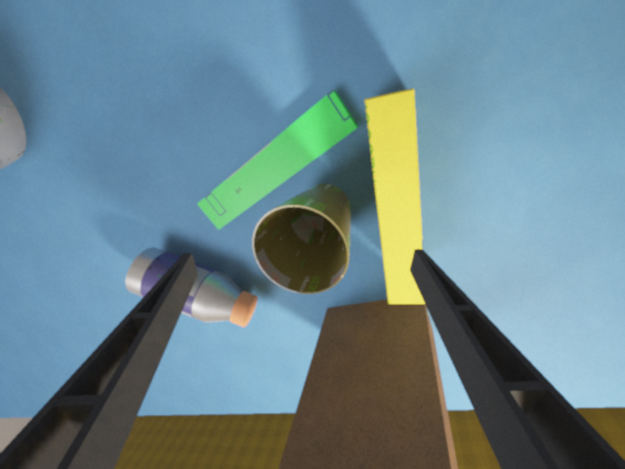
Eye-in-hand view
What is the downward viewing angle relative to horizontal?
61 deg.
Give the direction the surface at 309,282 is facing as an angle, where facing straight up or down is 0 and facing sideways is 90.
85 deg.
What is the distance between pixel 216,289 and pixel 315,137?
15.5 centimeters.
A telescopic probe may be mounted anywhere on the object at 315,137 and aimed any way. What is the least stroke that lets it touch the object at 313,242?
1.5 centimeters.
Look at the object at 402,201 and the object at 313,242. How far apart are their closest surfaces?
1.8 centimeters.
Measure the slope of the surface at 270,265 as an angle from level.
85 deg.
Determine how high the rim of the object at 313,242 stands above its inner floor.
7.2 centimeters.
